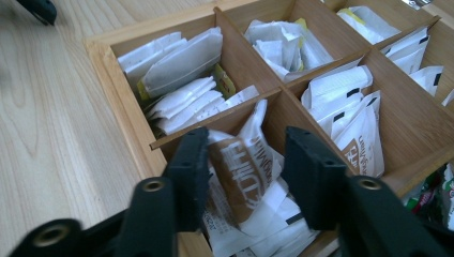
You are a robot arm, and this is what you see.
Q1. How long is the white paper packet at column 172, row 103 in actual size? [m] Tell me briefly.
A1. 0.044 m.

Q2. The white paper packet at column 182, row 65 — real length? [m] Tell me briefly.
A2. It comes to about 0.057 m.

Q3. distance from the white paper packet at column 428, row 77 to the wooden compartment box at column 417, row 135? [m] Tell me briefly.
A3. Somewhere around 0.068 m.

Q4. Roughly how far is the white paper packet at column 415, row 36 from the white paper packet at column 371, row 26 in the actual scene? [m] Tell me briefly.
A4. Roughly 0.042 m in a straight line.

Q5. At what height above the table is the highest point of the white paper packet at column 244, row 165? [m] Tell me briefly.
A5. Its top is 0.077 m up.

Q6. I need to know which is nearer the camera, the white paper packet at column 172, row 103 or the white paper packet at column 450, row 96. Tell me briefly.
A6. That's the white paper packet at column 172, row 103.

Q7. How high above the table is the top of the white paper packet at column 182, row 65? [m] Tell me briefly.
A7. It reaches 0.073 m.

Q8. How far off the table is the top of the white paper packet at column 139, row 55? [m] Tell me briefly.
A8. It reaches 0.073 m.

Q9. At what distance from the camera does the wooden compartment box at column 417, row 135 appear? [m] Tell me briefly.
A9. Roughly 0.137 m from the viewpoint.

